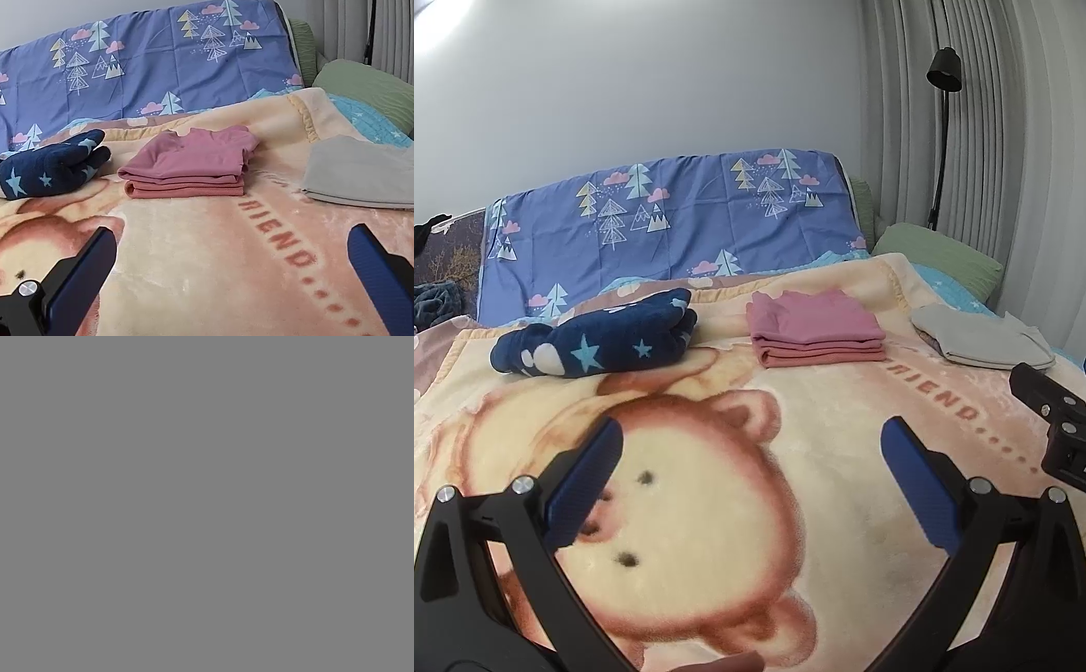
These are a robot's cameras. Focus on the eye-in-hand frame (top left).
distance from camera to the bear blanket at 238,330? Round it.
23cm.
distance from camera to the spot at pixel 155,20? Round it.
106cm.
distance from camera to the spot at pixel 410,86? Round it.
66cm.
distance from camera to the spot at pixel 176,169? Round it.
45cm.
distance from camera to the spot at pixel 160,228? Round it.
37cm.
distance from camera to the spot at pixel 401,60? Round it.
81cm.
